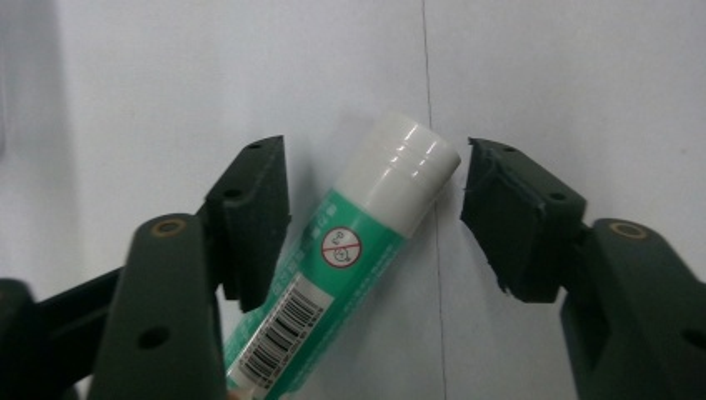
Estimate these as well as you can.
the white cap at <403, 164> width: 2.3 centimetres
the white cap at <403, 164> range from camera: 8.8 centimetres
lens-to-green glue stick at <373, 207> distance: 8.8 centimetres
